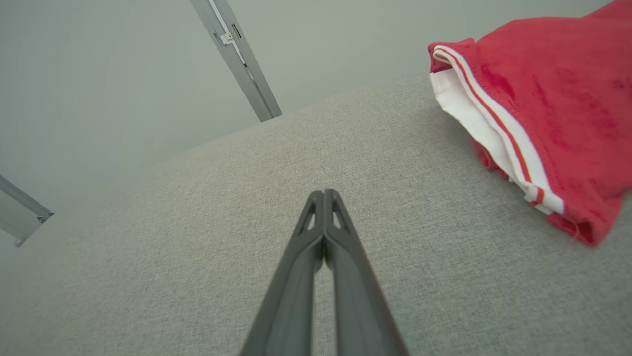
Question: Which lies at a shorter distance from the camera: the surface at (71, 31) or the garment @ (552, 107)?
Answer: the garment @ (552, 107)

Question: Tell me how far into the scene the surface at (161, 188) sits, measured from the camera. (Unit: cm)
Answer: ~37.4 centimeters

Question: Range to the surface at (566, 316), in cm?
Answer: ~12.2 centimeters

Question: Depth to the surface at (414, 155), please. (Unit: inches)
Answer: ~9.1 inches

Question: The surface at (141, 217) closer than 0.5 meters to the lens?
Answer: yep

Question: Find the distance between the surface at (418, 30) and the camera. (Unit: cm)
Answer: ~63.2 centimeters

